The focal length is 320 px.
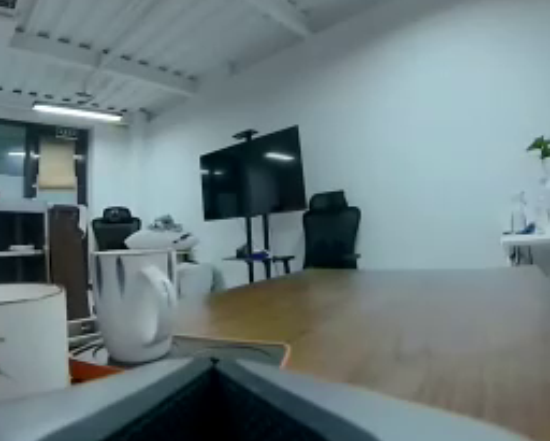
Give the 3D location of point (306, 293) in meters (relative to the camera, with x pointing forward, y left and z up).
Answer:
(0.631, -0.062, -0.142)

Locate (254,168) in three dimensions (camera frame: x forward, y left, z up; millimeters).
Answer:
(2976, 183, 479)

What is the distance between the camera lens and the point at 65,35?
2620 millimetres

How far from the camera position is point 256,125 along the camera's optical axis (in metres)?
3.456

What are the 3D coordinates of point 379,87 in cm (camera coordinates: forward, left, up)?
(262.6, -91.0, 111.5)

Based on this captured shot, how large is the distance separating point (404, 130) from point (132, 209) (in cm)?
401.2

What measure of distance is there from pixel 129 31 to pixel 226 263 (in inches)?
110.30

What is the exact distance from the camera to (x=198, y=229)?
4043 millimetres

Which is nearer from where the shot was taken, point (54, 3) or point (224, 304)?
point (224, 304)

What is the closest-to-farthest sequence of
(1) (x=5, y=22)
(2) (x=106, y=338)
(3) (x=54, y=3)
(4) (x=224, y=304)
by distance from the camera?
(2) (x=106, y=338), (4) (x=224, y=304), (1) (x=5, y=22), (3) (x=54, y=3)

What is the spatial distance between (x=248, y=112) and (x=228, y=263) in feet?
5.794

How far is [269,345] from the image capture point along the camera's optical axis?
1.086 feet

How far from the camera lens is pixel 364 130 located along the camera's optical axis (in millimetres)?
2724

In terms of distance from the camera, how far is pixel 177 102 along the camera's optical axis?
14.480 ft

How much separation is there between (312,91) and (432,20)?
4.063 ft

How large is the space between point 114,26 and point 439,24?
3.003 metres

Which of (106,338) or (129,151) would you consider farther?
(129,151)

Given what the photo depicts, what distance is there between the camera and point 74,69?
3.293 metres

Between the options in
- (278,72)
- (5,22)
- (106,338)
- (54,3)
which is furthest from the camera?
(278,72)

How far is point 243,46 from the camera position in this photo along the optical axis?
3450 millimetres

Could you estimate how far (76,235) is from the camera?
1832 mm

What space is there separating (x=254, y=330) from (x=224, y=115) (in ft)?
12.156

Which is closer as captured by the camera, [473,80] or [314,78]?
[473,80]
